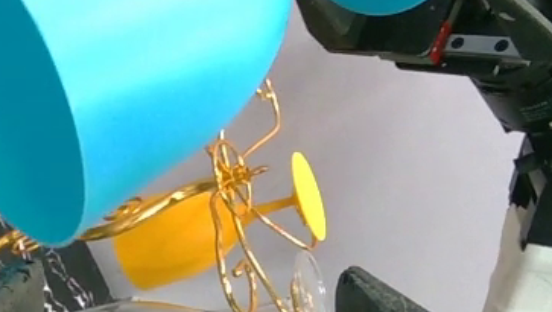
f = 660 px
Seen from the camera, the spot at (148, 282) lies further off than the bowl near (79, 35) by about 44.1 centimetres.
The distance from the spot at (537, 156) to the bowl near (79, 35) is 33.0 centimetres.
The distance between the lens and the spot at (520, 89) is 35.6 centimetres.
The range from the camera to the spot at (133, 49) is 12.5 centimetres.
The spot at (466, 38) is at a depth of 30.9 centimetres.
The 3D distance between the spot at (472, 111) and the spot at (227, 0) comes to 61.2 centimetres.
